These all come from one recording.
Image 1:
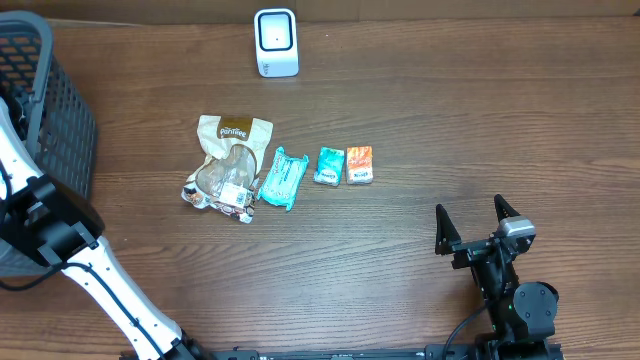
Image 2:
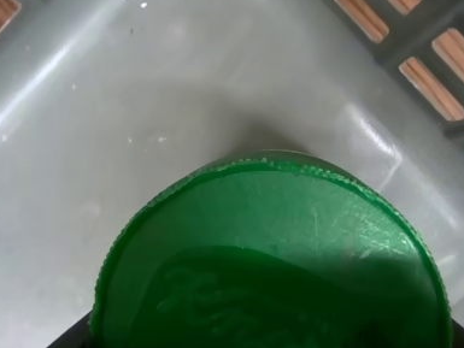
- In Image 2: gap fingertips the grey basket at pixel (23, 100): 4.9 inches
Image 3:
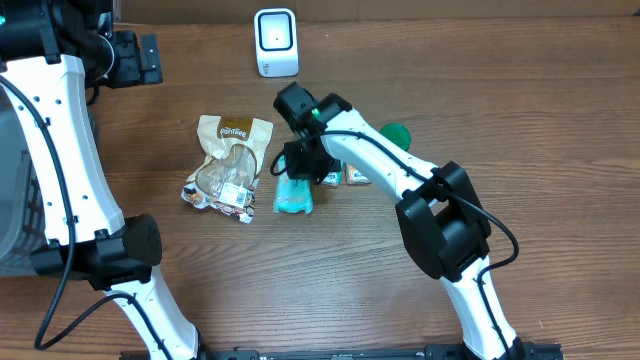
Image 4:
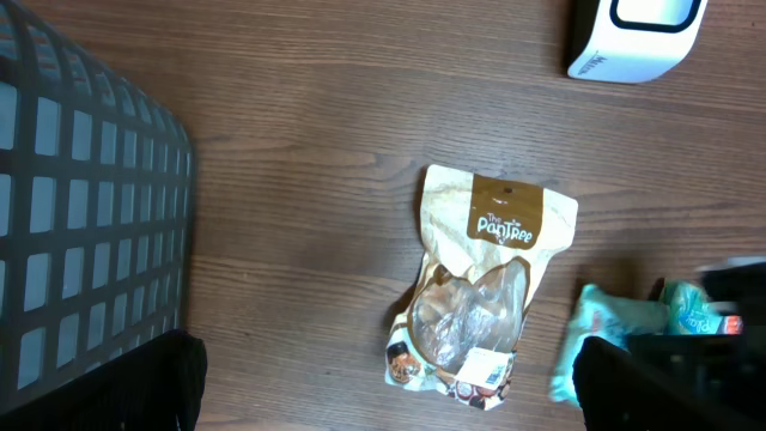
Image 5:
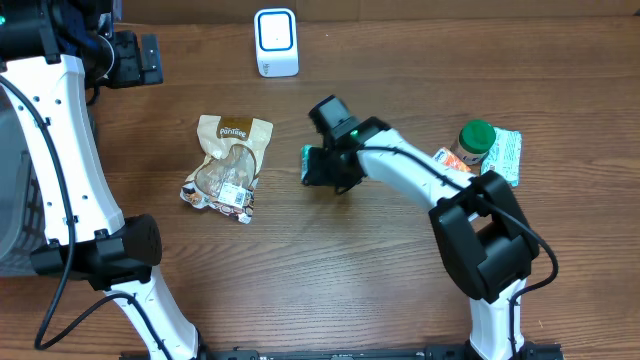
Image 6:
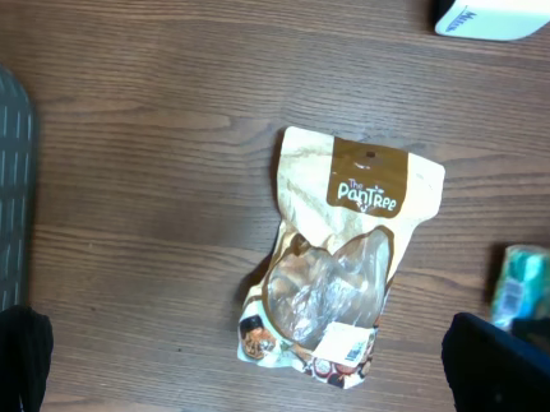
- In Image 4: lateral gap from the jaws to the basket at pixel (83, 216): 6.4 inches to the left
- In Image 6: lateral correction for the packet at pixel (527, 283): Right
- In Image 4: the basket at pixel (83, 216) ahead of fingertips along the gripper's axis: 4.5 inches
